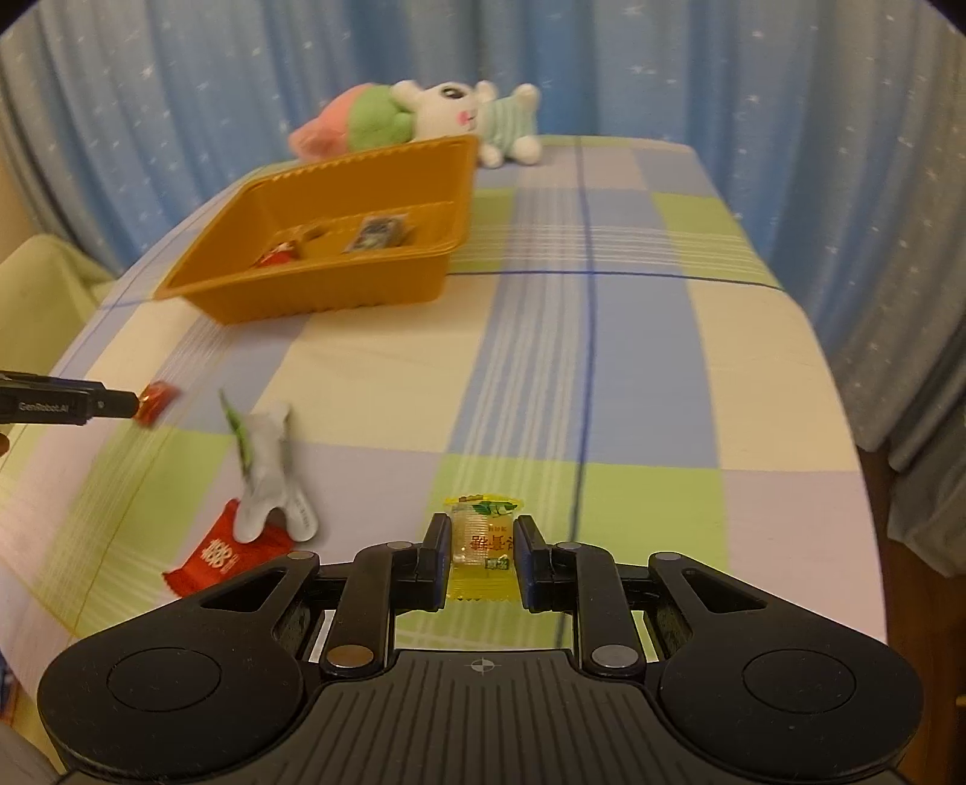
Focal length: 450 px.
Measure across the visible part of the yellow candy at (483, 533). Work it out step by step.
Physical size ~ 3.6 cm
Endpoints: (483, 494), (483, 601)
Apparent size = 601 - 494 = 107 px
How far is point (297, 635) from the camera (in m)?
0.070
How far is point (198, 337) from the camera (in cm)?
35.8
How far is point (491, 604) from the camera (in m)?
0.191
